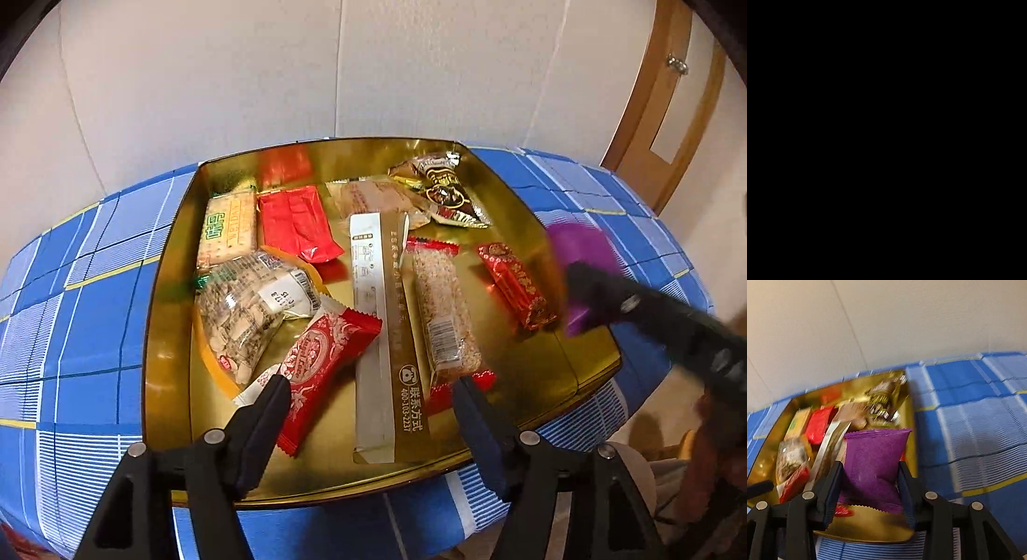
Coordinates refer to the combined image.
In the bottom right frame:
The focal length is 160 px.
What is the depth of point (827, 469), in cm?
21.4
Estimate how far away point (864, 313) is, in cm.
34.0
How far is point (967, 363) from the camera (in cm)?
31.6
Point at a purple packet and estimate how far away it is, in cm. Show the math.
Pixel: (874, 463)
Endpoints: (843, 465), (898, 470)
Span in the image = sqrt((898 - 843)^2 + (470 - 465)^2) = 55 px
True span ≈ 3.8 cm
Depth = focal length * true span / span in the image = 160 * 3.8 / 55 = 11.1 cm
